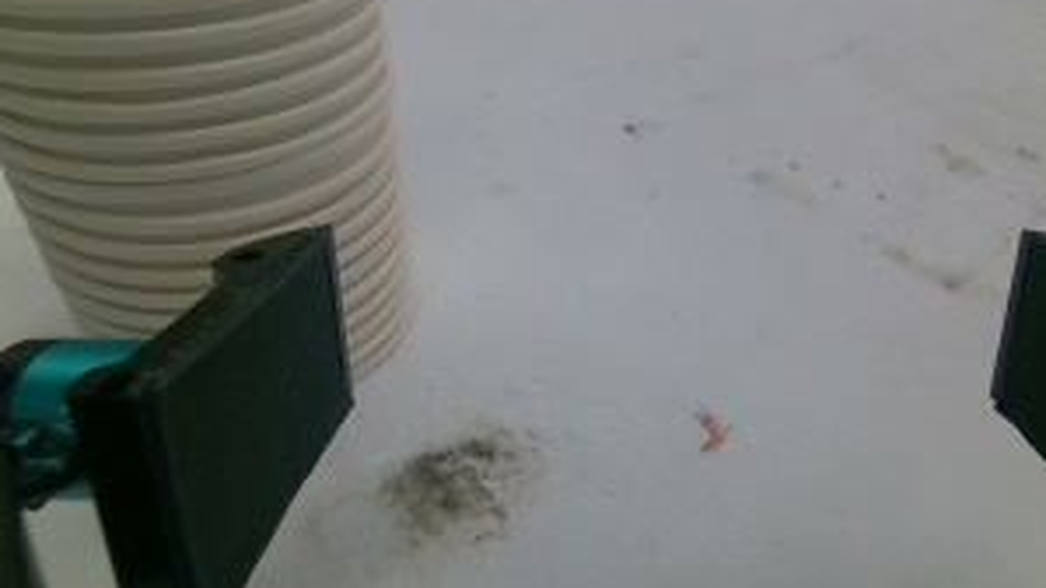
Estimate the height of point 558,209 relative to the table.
Its height is 0.0 inches.
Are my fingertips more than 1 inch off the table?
yes
